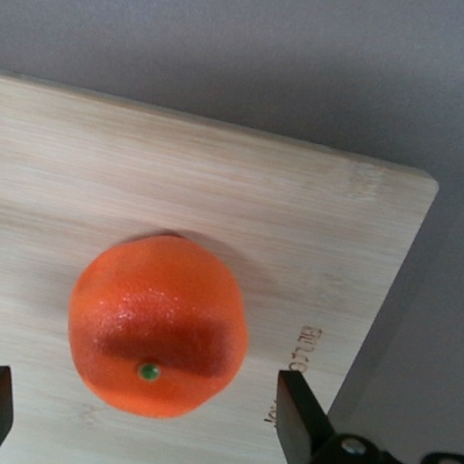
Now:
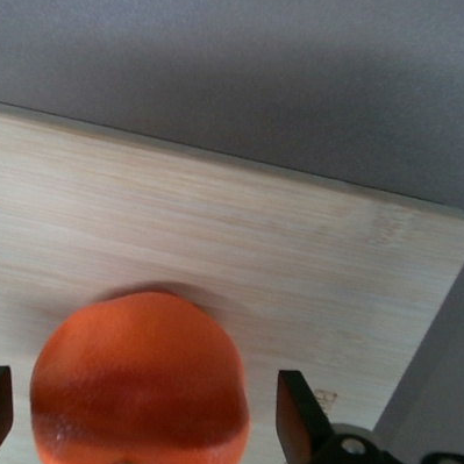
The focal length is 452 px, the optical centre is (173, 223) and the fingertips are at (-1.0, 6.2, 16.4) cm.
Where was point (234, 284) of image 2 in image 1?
[235, 231]
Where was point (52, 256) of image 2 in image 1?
[84, 207]
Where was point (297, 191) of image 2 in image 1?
[287, 152]
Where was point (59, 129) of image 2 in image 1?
[93, 99]
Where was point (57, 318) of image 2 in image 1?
[86, 262]
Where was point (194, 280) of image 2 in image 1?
[202, 228]
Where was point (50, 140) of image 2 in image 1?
[85, 108]
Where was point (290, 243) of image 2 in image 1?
[282, 196]
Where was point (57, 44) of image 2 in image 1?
[91, 30]
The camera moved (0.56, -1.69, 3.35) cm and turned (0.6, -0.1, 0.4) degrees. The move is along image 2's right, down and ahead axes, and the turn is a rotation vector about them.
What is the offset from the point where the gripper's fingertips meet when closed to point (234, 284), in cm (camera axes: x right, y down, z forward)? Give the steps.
In image 1: (235, 231)
Lens distortion: small
With the camera's turn undone = (235, 231) rotated by (-0.6, 0.1, -0.4) degrees = (236, 235)
Shift in y = 235 - 284 = -49 px
Pixels from centre = 235 - 223 = 12 px
Depth = (focal length * move down - pixels from centre * move ahead) / shift = (452 * (-1.69) - 12 * 3.35) / (-49) = (-763.88 - 40.2) / (-49) = -804.08 / (-49) = 16.4 cm
Right of the camera = (x - centre x) * depth / focal length = (234 - 173) * 16.4 / 452 = 2.2 cm
Down from the camera = (y - centre y) * depth / focal length = (284 - 223) * 16.4 / 452 = 2.2 cm
From the fingertips = (right, down, depth) - fingertips = (2.2, 2.2, 16.4) - (-1.0, 6.2, 16.4) = (3.2, -4.0, 0.0) cm
Would the fingertips close on that exact spot? no
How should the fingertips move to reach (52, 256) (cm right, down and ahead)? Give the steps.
In image 1: (84, 207)
Lens distortion: small
With the camera's turn undone = (84, 207) rotated by (-0.6, 0.1, -0.4) degrees = (85, 212)
Shift in y = 212 - 256 = -44 px
Pixels from centre = 212 - 223 = -11 px
Depth = (focal length * move down - pixels from centre * move ahead) / shift = (452 * (-1.69) - (-11) * 3.35) / (-44) = (-763.88 - (-36.85)) / (-44) = -727.03 / (-44) = 16.5 cm
Right of the camera = (x - centre x) * depth / focal length = (52 - 173) * 16.5 / 452 = -4.4 cm
Down from the camera = (y - centre y) * depth / focal length = (256 - 223) * 16.5 / 452 = 1.2 cm
From the fingertips = (right, down, depth) - fingertips = (-4.4, 1.2, 16.5) - (-1.0, 6.2, 16.4) = (-3.4, -5.0, 0.1) cm
Would the fingertips close on that exact spot? no
